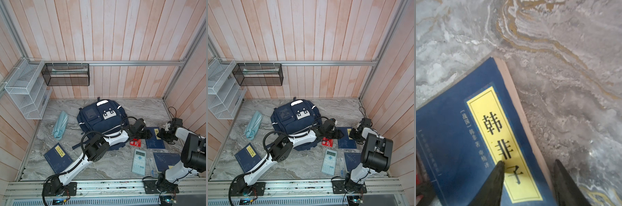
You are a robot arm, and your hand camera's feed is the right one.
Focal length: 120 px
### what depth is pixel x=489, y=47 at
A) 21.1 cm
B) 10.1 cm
B

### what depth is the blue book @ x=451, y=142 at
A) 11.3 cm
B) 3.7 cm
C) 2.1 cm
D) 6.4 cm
A

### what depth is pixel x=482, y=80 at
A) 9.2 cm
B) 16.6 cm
A

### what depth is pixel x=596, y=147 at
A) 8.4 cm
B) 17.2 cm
A

